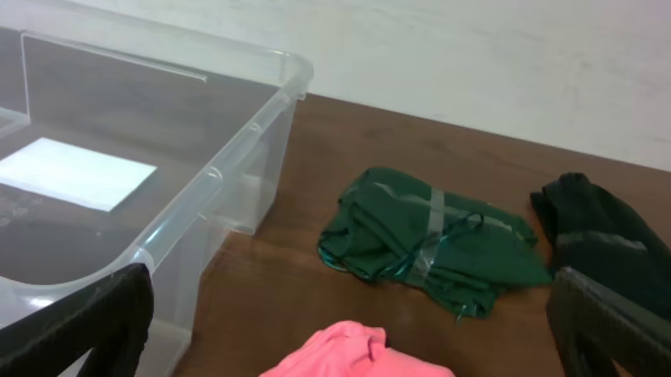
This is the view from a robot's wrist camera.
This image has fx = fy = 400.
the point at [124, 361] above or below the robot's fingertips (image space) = below
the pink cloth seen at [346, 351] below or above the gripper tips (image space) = below
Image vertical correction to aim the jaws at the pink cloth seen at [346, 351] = down
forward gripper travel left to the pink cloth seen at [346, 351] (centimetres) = 9.1
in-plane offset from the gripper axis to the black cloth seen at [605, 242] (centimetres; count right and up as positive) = +23.4, -15.7
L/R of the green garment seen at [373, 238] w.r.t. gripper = right
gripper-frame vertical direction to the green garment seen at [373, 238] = down
